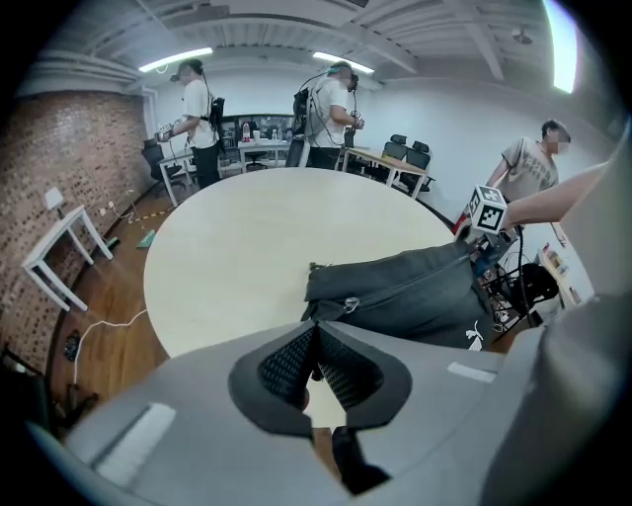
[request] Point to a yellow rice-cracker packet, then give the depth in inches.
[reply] I don't see the yellow rice-cracker packet anywhere in the frame.
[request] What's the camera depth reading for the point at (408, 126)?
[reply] approximately 92.2 in
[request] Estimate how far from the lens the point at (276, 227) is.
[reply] approximately 14.6 in
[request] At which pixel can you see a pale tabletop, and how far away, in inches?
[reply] (257, 227), 14.3 in
